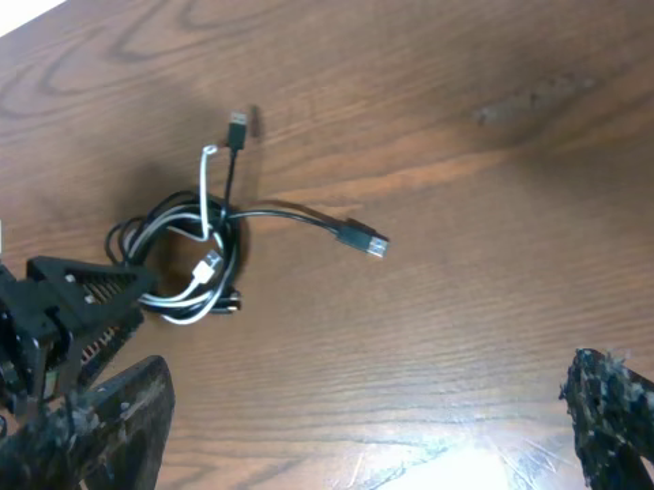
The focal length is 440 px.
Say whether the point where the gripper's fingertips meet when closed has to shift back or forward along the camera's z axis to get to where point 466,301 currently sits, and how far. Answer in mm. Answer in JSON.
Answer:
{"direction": "forward", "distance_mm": 211}

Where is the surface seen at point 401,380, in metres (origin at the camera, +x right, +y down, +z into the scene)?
(0.054, 0.098, 0.317)

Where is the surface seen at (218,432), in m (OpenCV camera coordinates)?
(-0.089, 0.155, 0.373)

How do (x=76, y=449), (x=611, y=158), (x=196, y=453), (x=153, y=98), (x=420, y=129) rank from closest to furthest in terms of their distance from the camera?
(x=76, y=449) → (x=611, y=158) → (x=420, y=129) → (x=196, y=453) → (x=153, y=98)

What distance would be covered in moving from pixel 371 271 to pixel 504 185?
0.381ft

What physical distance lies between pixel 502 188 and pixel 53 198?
0.46m

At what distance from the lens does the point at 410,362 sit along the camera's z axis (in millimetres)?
315

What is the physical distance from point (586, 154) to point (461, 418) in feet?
0.65

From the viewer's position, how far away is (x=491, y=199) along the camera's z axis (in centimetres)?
30.8

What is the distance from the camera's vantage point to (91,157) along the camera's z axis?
1.599 feet

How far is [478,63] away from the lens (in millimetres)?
327

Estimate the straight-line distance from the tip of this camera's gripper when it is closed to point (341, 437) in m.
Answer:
0.26

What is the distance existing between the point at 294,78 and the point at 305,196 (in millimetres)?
111

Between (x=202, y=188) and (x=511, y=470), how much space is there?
305 mm

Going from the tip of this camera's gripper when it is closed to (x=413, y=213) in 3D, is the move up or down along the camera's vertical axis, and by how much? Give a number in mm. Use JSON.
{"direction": "up", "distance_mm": 59}

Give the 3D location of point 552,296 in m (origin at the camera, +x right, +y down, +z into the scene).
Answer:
(0.150, 0.034, 0.282)

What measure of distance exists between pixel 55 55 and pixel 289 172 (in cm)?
36.5

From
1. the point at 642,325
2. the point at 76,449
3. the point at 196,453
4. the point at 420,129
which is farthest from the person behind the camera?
the point at 196,453

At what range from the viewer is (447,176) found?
0.32 m

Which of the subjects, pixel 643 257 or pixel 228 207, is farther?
pixel 228 207

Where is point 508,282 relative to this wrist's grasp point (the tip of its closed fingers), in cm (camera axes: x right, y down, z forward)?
(11.8, -0.9, 20.0)

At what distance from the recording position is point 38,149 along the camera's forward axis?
1.726ft

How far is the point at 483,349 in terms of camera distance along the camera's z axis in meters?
0.30

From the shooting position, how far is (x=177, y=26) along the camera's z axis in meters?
0.47

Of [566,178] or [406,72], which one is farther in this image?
[406,72]

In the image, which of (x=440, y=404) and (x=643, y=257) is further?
(x=440, y=404)

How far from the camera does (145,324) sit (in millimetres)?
423
